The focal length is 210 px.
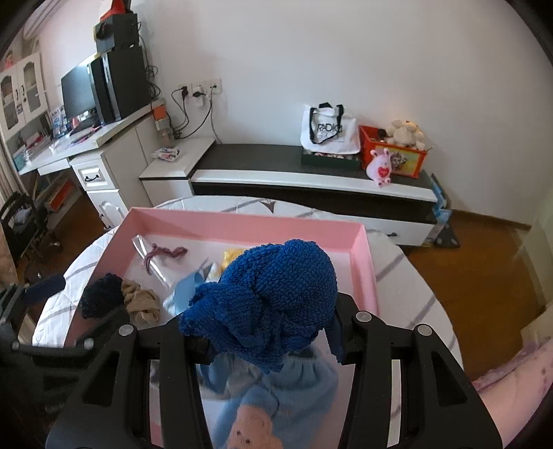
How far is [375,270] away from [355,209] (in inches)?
28.65

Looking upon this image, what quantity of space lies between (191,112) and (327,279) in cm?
122.2

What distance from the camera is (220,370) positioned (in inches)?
3.79

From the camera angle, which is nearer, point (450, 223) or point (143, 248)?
point (143, 248)

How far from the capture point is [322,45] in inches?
27.99

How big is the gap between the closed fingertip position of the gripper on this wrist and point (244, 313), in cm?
6.0

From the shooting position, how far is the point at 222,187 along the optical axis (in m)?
0.906

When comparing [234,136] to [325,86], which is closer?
[325,86]

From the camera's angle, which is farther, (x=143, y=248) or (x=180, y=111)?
(x=180, y=111)

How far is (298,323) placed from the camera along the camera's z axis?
78 millimetres

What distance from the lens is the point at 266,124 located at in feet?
3.404

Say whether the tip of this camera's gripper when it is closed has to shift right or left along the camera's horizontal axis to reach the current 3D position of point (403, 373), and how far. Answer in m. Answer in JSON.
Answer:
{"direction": "right", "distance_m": 0.050}

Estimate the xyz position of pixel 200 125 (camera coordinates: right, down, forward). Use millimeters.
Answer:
(-418, -550, 1063)

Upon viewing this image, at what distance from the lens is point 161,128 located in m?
0.954

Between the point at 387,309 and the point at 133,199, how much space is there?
3.500ft

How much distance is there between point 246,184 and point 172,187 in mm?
350

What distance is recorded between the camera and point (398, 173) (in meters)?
0.905

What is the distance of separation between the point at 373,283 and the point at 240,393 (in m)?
0.137

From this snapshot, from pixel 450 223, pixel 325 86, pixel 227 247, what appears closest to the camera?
pixel 227 247

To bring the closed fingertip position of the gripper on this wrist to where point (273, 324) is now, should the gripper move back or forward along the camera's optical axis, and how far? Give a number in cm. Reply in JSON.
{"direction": "back", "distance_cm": 5.2}

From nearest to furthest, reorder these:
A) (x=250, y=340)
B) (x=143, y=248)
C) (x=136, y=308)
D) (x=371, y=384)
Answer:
(x=371, y=384)
(x=250, y=340)
(x=136, y=308)
(x=143, y=248)

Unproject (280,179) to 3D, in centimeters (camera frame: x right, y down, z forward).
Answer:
(2.3, -17.9, 87.3)

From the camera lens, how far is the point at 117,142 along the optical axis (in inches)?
27.24

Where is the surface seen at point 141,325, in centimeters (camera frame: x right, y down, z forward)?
(-12.4, 9.6, 15.3)

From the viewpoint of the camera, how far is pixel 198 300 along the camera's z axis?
0.076 m

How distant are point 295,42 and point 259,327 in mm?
1087

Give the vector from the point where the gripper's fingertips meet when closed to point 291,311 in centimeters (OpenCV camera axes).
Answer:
(0.6, -0.2, -5.1)
